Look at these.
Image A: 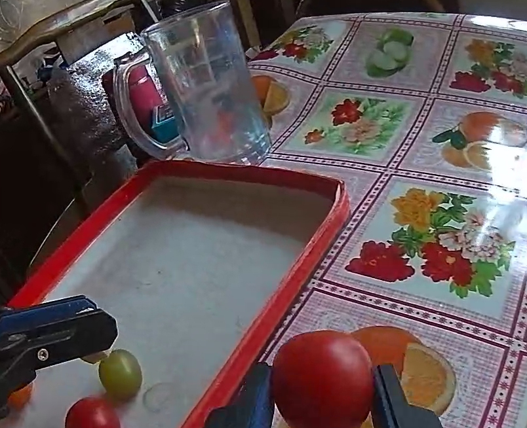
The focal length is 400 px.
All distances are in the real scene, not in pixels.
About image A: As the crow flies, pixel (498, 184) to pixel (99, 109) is 70.2 centimetres.
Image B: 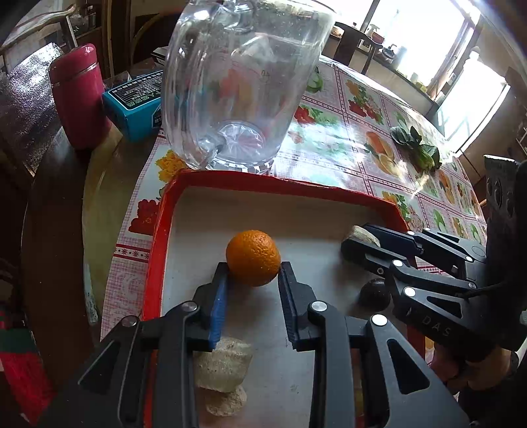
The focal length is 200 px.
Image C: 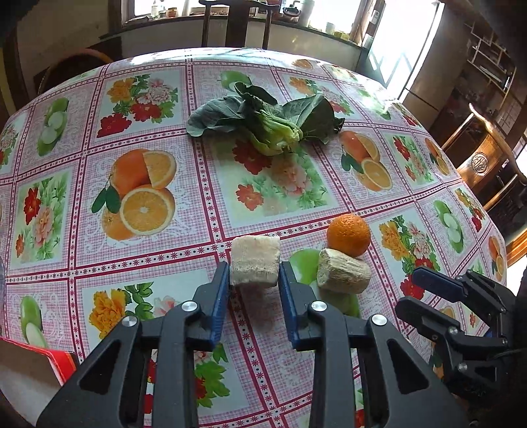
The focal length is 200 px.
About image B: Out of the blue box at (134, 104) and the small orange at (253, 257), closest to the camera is the small orange.
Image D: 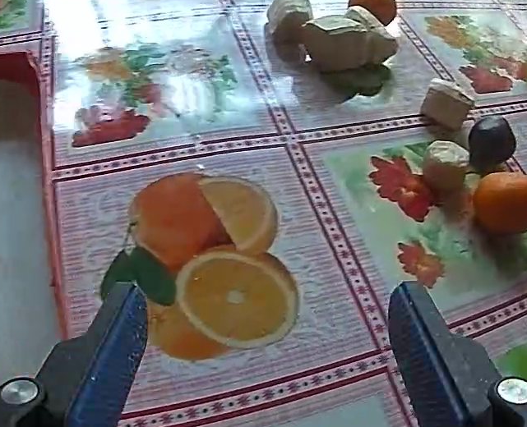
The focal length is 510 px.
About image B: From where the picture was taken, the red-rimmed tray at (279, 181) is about 14.2 centimetres away.
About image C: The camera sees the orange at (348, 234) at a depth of 13.1 centimetres.
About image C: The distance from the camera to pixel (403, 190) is 20.6 centimetres.
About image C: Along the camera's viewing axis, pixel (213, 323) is 7.1 centimetres out.
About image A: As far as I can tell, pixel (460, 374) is 16.3 centimetres from the camera.
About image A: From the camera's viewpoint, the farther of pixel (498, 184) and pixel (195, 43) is pixel (195, 43).
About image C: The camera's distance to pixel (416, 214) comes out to 19.0 centimetres.
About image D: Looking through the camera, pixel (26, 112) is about 24.1 centimetres away.
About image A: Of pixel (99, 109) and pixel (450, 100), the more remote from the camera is pixel (99, 109).
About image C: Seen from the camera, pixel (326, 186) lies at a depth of 18.3 centimetres.
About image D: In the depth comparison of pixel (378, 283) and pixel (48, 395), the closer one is pixel (48, 395).
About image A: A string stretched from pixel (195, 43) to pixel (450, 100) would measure 24.0 centimetres.
